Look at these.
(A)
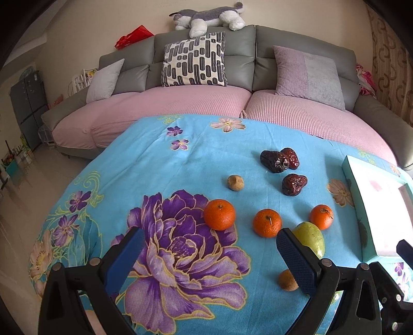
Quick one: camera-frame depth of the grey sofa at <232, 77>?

0.784 meters

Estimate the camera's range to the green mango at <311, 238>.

0.142 meters

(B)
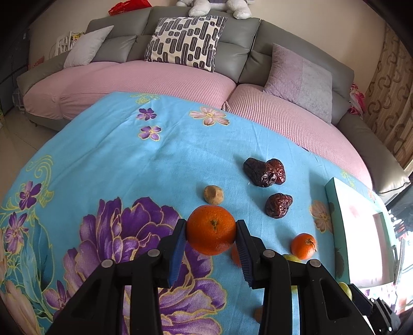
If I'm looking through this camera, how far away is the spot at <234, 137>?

0.296 meters

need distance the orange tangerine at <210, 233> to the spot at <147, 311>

0.067 meters

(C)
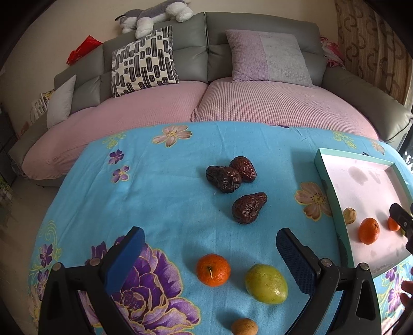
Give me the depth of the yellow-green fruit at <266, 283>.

0.118 meters

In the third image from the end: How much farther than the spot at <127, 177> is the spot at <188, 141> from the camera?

0.077 meters

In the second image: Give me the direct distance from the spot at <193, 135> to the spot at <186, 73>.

0.443 meters

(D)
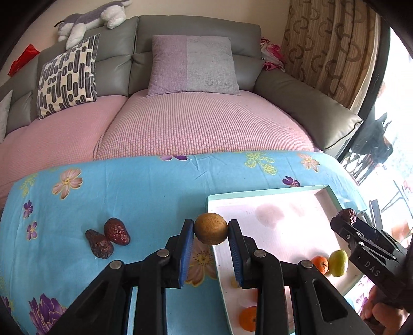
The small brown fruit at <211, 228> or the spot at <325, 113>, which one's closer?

The small brown fruit at <211, 228>

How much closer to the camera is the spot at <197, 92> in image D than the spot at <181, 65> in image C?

0.112 meters

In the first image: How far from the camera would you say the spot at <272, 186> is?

0.239 meters

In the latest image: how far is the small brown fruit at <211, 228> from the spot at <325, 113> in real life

0.661 meters

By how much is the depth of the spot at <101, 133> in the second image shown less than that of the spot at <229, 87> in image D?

0.375 meters

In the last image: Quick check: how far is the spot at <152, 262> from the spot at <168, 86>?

0.645 meters

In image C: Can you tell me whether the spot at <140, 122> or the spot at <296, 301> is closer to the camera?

The spot at <296, 301>

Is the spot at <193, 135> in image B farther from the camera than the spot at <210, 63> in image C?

No

